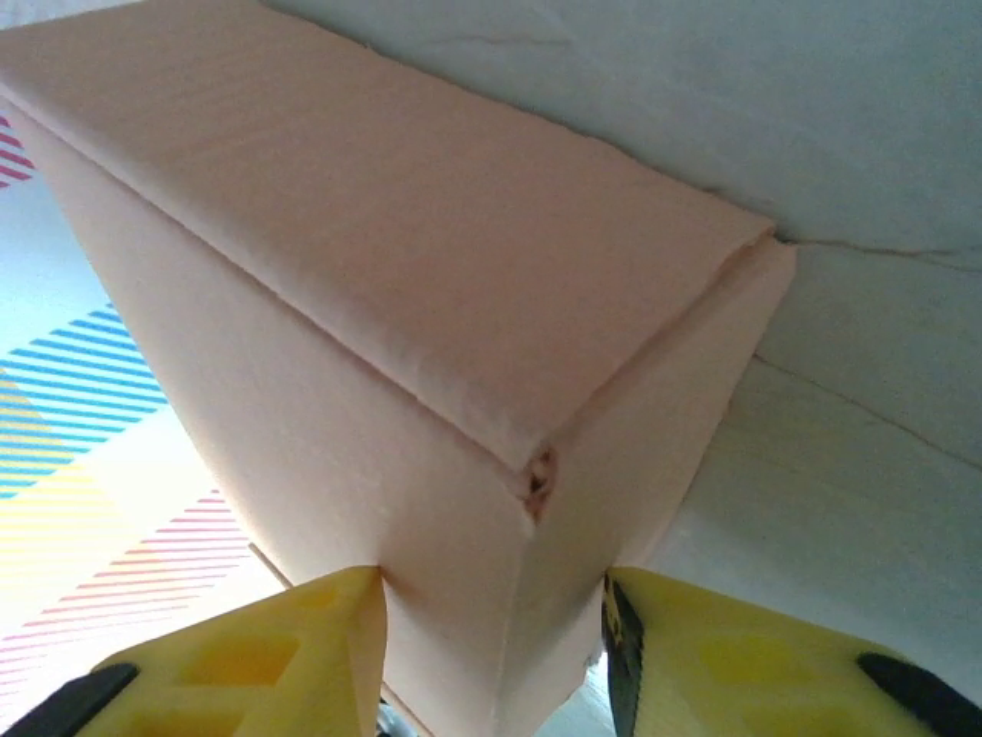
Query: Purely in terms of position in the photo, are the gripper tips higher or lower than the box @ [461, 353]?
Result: lower
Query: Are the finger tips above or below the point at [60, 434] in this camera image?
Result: below
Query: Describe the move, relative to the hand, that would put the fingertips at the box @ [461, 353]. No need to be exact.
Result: 0 cm left; 5 cm up; 2 cm back
